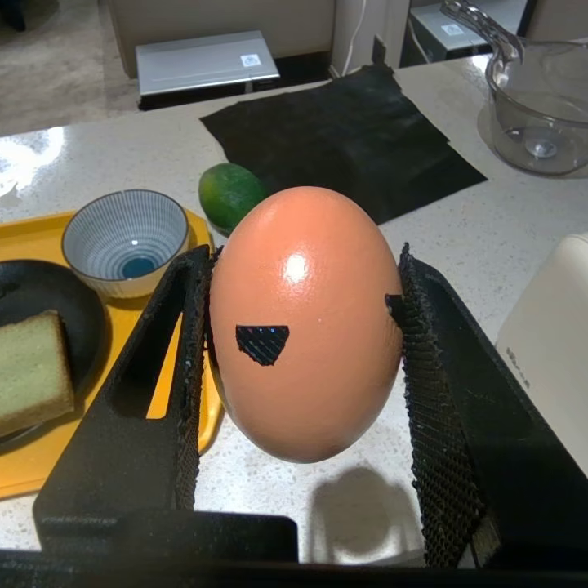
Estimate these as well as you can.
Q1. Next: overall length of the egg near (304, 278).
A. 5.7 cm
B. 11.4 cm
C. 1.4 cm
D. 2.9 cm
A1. A

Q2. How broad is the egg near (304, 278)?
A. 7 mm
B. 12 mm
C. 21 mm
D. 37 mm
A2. D

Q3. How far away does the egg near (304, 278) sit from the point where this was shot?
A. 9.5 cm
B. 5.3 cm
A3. A

